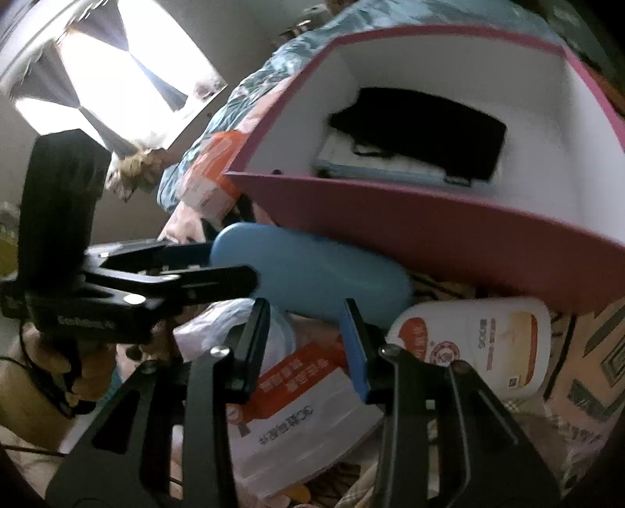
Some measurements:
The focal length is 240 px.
Operator: which of the orange-and-white packet at (297,398) and the white bottle at (468,344) does the camera see from farther away
Robot: The orange-and-white packet.
Operator: Depth to the spot at pixel (280,405), please. [mm] No need to be exact. Don't use digits.
Robot: One hundred twenty-seven millimetres.
Operator: In three-dimensional space, how far apart are the spot at pixel (332,342) and the orange-and-white packet at (297,398) (mm)? No need to be exact. Don't use digits.
Robot: Forty-seven millimetres.
Operator: Compared with the spot at pixel (452,221), is the spot at pixel (127,195) closer to the camera?
Robot: No.
Operator: What is the depth value of the spot at pixel (159,349) (mm)? No need to be exact. Don't use digits.
Robot: Two hundred thirteen millimetres.
